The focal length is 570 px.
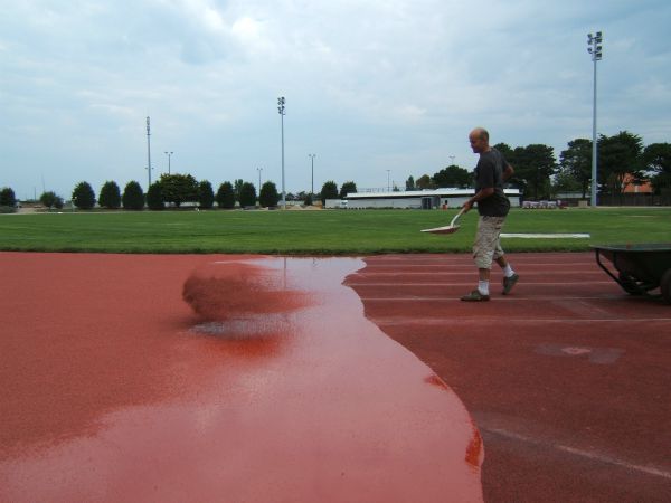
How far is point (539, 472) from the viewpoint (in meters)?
2.76

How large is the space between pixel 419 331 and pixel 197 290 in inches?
147

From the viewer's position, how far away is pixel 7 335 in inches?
213

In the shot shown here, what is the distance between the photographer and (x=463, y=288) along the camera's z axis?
26.4ft

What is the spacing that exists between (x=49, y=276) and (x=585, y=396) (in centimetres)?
859

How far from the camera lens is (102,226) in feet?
90.2

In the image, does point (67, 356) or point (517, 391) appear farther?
point (67, 356)

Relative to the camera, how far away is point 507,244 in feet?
46.4

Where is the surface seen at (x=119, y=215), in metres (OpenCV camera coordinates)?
(-20.01, -3.36, 52.78)

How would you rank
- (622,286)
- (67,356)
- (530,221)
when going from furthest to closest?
(530,221) > (622,286) > (67,356)

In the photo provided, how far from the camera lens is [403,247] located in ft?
45.0

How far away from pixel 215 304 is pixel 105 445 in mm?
3909

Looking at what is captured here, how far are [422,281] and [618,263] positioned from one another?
284 centimetres

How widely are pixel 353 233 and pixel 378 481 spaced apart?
60.2 feet

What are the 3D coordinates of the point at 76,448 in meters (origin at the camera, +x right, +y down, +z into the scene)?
(-1.37, 1.04, 3.02)

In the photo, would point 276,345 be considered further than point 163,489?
Yes

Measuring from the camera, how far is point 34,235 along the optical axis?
20.4 m

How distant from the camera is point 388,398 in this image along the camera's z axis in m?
3.70

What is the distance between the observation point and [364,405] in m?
3.59

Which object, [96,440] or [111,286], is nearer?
[96,440]

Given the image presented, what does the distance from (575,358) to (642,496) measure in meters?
2.13

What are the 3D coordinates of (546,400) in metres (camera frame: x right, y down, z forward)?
(1.36, 0.96, 3.67)

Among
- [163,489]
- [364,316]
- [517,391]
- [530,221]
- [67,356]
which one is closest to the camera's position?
[163,489]
